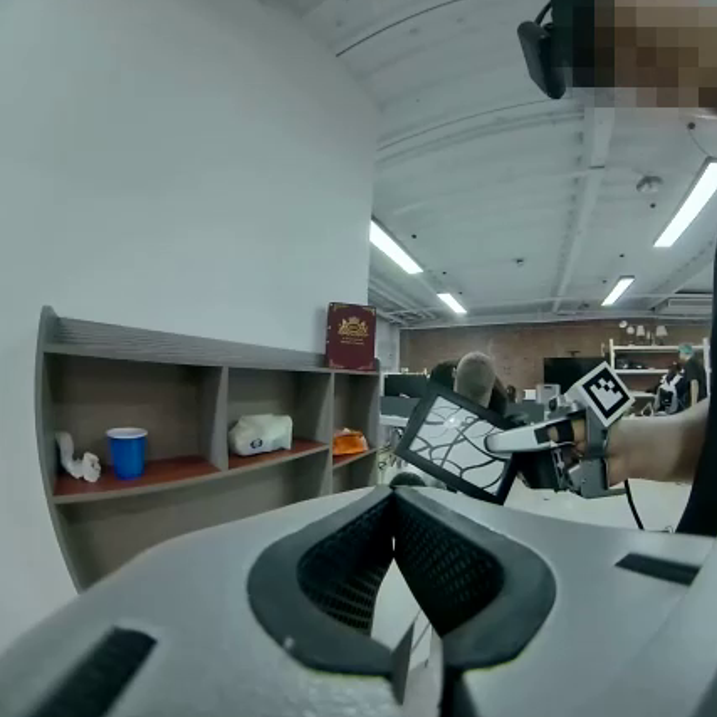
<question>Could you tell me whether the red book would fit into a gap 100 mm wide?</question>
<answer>No.</answer>
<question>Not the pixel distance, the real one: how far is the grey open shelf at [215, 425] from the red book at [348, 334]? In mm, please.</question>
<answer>497 mm.</answer>
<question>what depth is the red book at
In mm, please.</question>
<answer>834 mm.</answer>
